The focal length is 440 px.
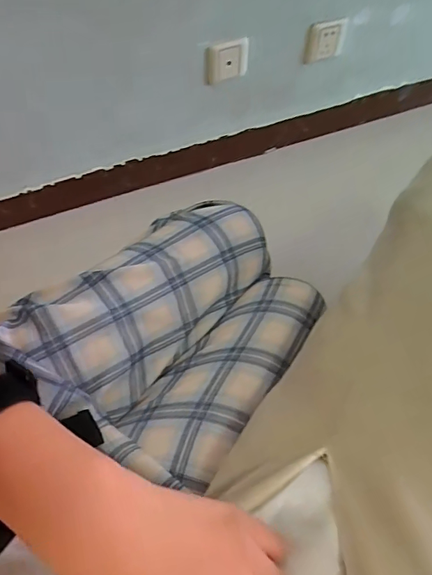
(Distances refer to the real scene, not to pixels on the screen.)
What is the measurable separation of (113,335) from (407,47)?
38.65 inches

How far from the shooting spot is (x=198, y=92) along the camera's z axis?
2.960 feet

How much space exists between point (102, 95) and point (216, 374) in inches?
25.81

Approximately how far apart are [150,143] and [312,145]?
0.434 metres

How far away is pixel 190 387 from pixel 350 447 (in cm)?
16.0

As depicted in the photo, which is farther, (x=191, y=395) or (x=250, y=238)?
(x=250, y=238)

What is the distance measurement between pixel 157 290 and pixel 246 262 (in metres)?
0.101

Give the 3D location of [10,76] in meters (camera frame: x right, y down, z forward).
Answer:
(-0.320, -0.329, 0.696)

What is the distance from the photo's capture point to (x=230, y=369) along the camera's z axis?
15.20 inches

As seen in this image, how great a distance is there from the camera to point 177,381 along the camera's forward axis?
0.405 m

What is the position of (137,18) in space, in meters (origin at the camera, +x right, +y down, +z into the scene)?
(-0.120, -0.412, 0.682)

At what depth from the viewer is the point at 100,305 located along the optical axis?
1.309 ft

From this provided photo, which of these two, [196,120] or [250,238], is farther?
[196,120]

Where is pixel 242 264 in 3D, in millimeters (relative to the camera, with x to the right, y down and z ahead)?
(27, -24, 459)

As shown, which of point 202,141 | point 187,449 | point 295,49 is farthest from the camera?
point 202,141

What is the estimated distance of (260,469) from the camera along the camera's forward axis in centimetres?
28.0

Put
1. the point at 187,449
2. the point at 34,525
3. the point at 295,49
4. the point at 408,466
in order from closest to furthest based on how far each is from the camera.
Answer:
the point at 34,525
the point at 408,466
the point at 187,449
the point at 295,49

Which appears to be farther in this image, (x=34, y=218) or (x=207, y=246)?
(x=34, y=218)

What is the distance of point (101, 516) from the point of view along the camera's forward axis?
207 millimetres

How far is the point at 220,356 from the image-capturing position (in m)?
0.402

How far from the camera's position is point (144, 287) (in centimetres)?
41.5

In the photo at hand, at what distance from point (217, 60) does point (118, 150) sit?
27.8cm

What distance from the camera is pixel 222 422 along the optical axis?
0.357 m
